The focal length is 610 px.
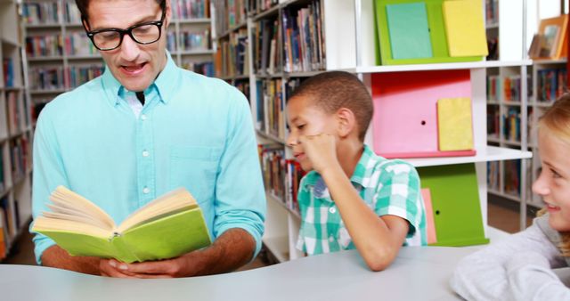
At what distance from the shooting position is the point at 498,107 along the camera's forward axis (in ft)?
17.9

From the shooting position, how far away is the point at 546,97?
15.0 ft

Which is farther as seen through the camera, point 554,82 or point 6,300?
point 554,82

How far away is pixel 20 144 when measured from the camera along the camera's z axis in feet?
16.5

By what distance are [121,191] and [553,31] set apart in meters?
4.09

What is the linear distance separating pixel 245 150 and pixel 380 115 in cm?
88

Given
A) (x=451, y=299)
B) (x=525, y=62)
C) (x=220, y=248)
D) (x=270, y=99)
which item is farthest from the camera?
(x=270, y=99)

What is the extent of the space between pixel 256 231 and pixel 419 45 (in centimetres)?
110

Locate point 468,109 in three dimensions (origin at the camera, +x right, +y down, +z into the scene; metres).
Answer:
(0.68, -0.15, 2.25)

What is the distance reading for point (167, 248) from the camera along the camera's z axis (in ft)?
3.34

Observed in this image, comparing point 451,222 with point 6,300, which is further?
point 451,222

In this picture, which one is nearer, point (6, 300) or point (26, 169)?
point (6, 300)

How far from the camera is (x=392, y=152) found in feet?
7.31

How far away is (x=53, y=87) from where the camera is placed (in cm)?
691

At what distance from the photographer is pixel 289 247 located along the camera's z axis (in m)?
3.41

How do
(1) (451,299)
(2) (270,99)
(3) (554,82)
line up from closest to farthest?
(1) (451,299), (2) (270,99), (3) (554,82)

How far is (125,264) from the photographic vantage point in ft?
3.44

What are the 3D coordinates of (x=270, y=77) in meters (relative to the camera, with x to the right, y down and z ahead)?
(-0.09, -0.43, 3.58)

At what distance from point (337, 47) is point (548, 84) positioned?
9.13ft

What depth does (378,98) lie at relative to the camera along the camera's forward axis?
2203mm

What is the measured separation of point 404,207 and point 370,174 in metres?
0.20

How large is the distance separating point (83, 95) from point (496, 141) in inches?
184

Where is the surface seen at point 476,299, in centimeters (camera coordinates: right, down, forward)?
(26, 20, 82)
